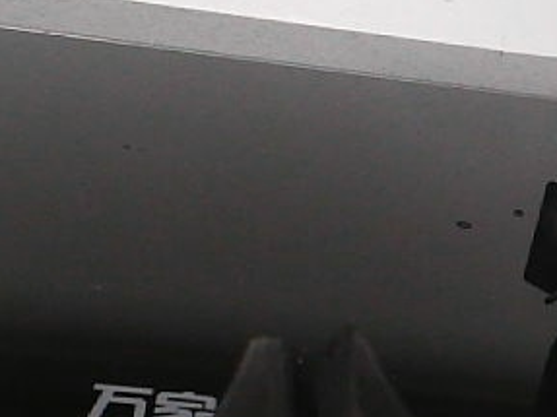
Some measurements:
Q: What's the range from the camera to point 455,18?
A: 560 millimeters
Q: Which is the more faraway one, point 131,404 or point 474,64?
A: Point 474,64
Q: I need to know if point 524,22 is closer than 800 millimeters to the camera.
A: Yes
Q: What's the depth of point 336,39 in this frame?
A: 544 millimeters
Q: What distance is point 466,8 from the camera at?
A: 557 millimeters
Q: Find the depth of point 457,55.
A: 545 millimeters
